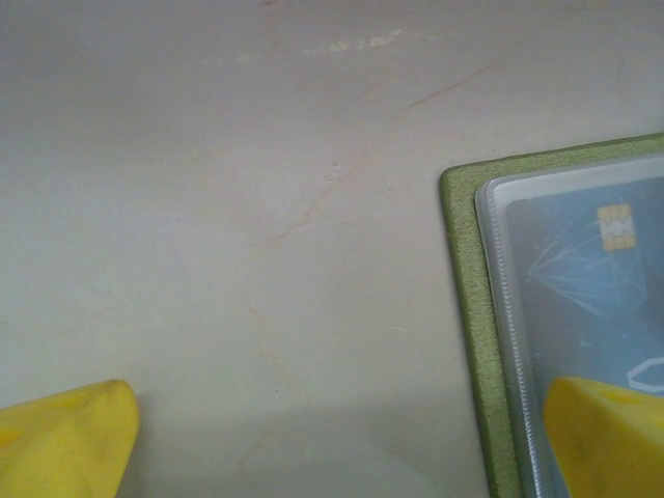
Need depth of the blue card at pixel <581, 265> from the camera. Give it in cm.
That's 10.0 centimeters.
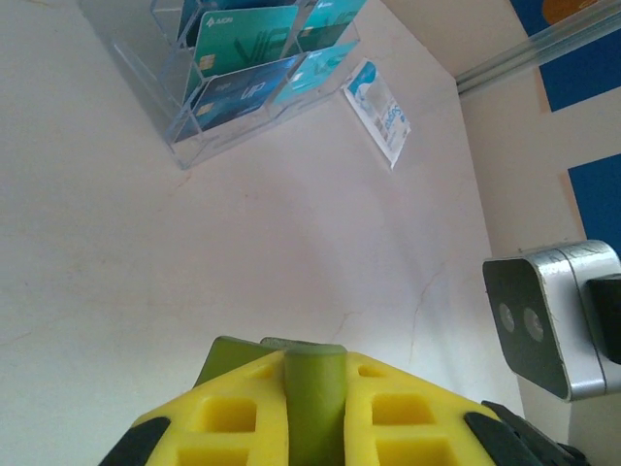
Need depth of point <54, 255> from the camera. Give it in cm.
That's 16.8 centimeters.
